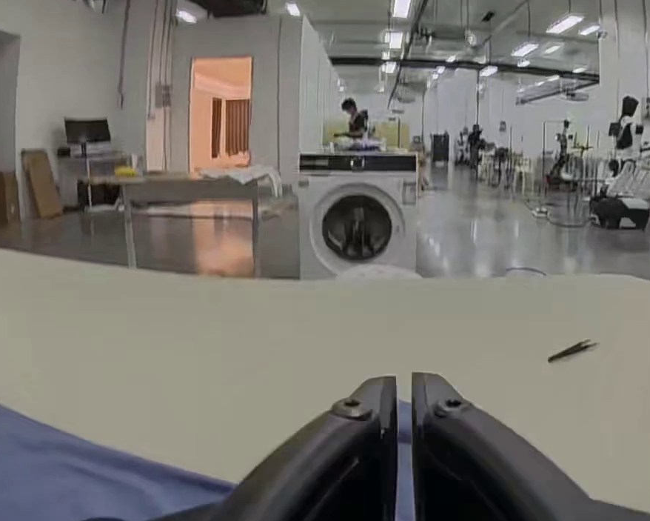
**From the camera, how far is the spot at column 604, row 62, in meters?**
5.523

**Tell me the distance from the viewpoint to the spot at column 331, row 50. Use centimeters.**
812.9

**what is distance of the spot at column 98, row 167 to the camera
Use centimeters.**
588.2

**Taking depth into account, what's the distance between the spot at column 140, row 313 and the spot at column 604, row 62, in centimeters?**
776.0

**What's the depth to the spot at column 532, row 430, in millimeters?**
414

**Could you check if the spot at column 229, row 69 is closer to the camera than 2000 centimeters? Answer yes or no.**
Yes

